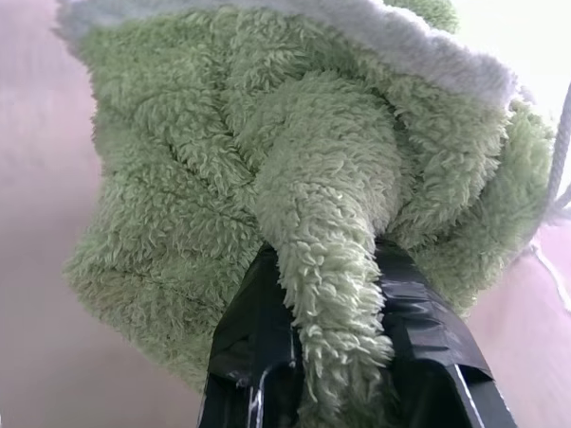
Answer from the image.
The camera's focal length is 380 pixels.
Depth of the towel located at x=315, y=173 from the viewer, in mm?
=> approx. 68 mm
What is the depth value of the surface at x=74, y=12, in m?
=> approx. 0.080 m
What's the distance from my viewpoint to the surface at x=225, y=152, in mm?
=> approx. 84 mm
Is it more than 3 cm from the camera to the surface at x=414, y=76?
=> yes
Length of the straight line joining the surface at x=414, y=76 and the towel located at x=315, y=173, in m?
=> approx. 0.026 m
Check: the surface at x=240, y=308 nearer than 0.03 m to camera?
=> no
